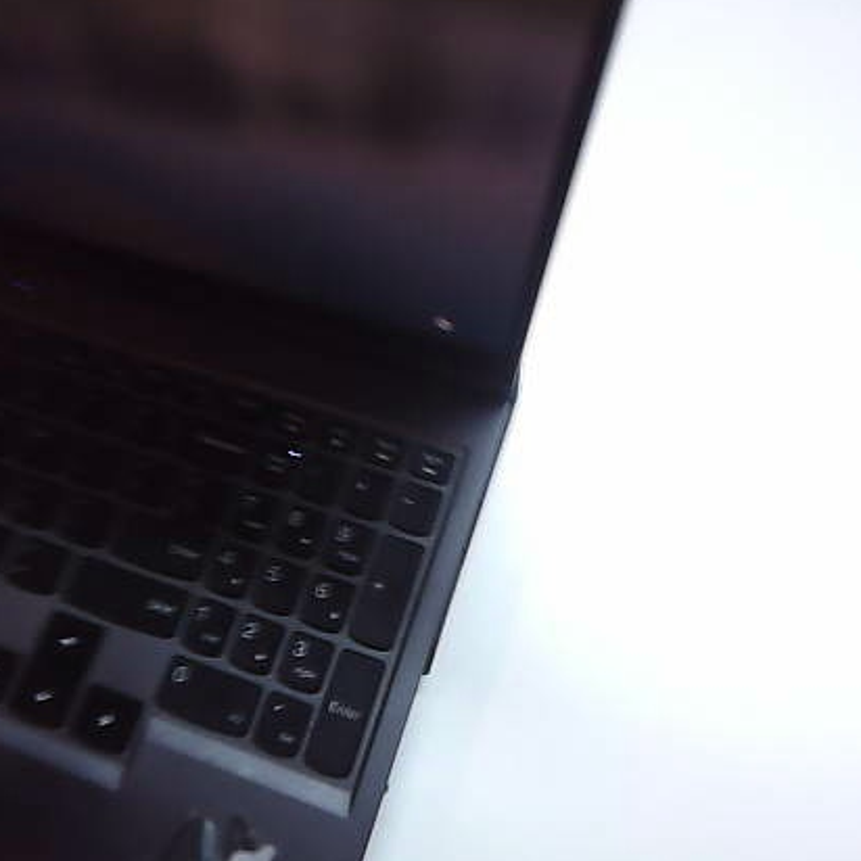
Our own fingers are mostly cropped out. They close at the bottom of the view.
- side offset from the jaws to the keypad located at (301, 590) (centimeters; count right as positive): +0.6
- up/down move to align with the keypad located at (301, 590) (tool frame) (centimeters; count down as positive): +10.5
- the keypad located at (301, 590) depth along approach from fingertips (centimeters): 16.1
